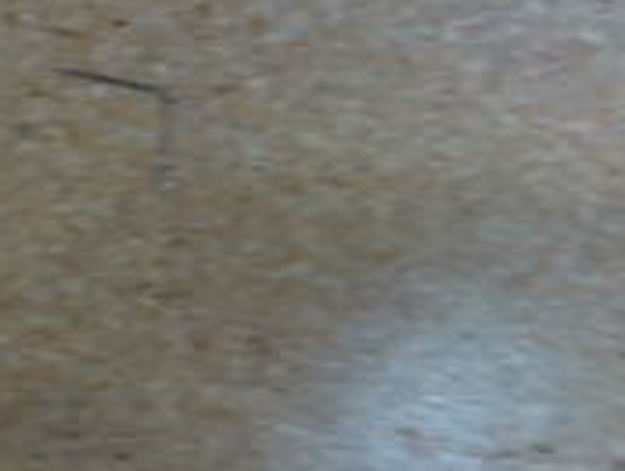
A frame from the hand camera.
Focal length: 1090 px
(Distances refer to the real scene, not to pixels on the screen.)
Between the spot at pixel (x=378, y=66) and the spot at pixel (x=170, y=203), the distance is four centimetres.
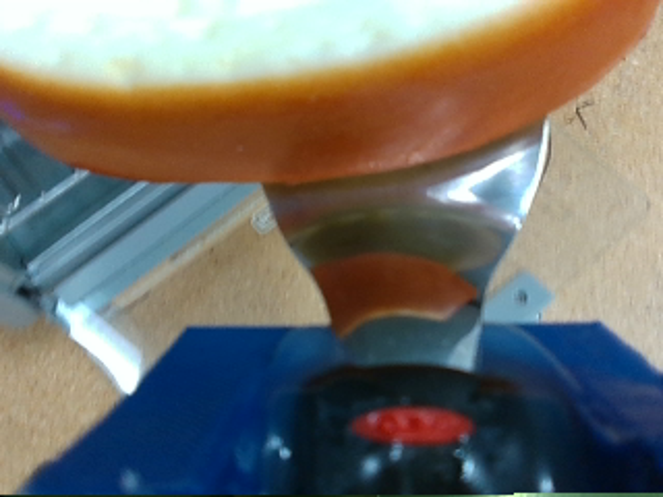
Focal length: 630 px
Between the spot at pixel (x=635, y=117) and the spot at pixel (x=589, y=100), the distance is three centimetres.
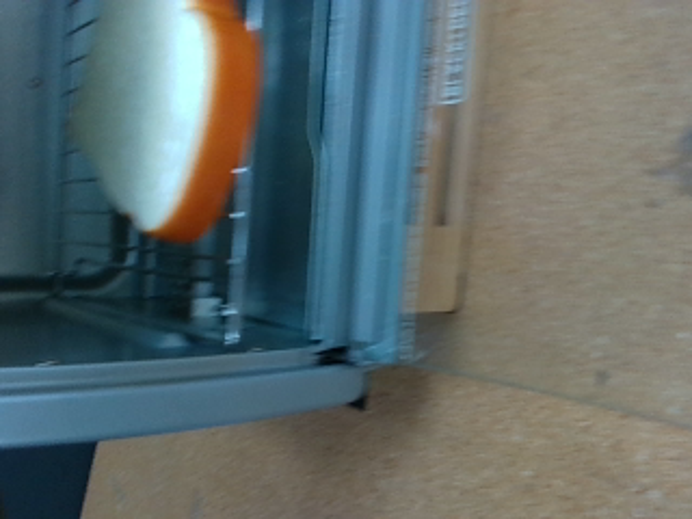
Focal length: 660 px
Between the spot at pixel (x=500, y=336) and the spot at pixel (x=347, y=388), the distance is nine centimetres.
